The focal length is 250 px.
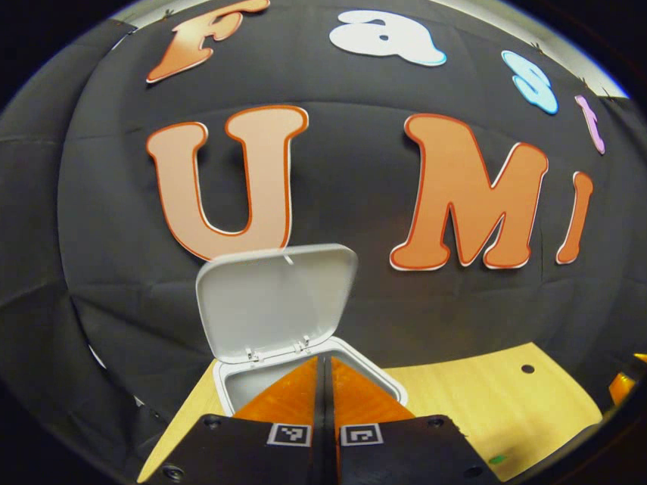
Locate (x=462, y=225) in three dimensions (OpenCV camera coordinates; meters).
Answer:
(0.259, -0.038, 0.399)

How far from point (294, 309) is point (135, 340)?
52.7 cm

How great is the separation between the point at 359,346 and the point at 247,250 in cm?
35.7

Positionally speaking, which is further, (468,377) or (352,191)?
(468,377)

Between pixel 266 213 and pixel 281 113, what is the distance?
18.7cm

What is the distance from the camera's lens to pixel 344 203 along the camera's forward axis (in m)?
0.393

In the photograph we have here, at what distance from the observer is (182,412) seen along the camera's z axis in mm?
387

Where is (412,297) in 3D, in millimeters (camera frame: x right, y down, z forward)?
(184, 128, 464)

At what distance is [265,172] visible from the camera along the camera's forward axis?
0.361 meters

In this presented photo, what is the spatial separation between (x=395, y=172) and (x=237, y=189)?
0.268 metres

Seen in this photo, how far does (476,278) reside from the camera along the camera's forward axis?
449 millimetres

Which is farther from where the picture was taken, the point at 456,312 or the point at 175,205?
the point at 456,312

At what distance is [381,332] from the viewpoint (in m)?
0.505

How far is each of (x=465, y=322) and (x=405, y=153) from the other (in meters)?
0.474

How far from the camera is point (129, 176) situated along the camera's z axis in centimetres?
37.5

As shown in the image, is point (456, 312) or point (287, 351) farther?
point (456, 312)

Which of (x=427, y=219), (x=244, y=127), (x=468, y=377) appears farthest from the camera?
(x=468, y=377)

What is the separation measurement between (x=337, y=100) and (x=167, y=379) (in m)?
0.927

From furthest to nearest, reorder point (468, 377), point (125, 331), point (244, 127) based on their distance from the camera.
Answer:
point (468, 377), point (125, 331), point (244, 127)

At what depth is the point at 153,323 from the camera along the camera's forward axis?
1.547ft

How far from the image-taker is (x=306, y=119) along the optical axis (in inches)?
12.63

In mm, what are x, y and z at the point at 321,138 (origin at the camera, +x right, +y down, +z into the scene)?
(-2, -191, 359)

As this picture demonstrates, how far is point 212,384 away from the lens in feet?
1.715
